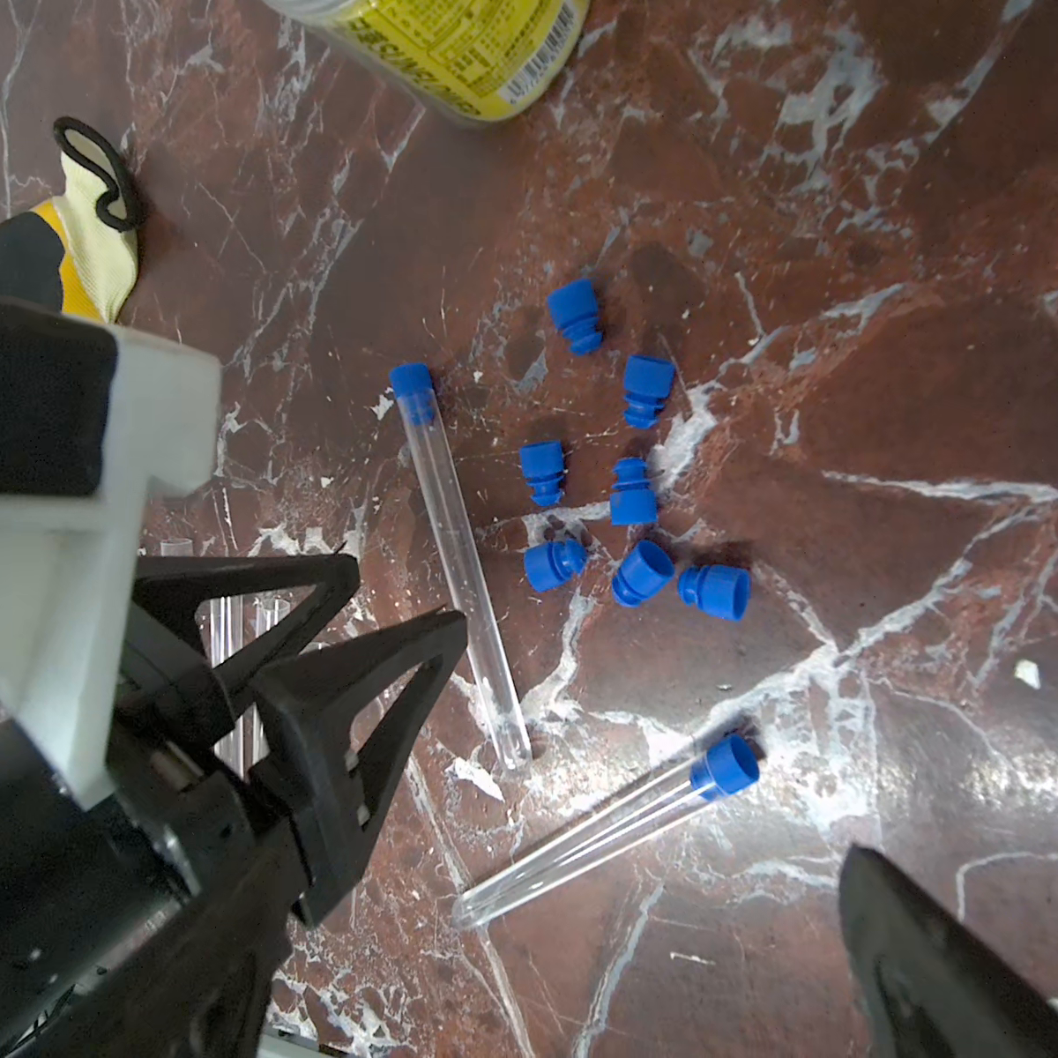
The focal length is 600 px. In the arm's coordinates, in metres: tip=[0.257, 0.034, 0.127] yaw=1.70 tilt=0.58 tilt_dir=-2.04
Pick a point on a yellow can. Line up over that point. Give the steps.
Yellow can: at (455, 46)
Going straight down, the gripper lands at: (734, 643)
Offset right in the picture ≈ -0.080 m
Offset up in the picture ≈ 0.170 m
Picture right, in the arm's axes = (cos(yaw), sin(yaw)) = (cos(1.70), sin(1.70)) = (-0.129, 0.992)
Picture up, in the arm's axes = (-sin(yaw), cos(yaw)) = (-0.992, -0.129)
Move = offset right * picture right + offset up * picture up = -0.080 * (-0.129, 0.992) + 0.170 * (-0.992, -0.129) = (-0.158, -0.101) m
New position = tip + move = (0.257, 0.034) + (-0.158, -0.101) = (0.099, -0.067) m
Distance to move = sqrt((-0.158)^2 + (-0.101)^2) = 0.188 m
Lined up before moving (within 0.02 m)? 0.188 >= 0.02, so no
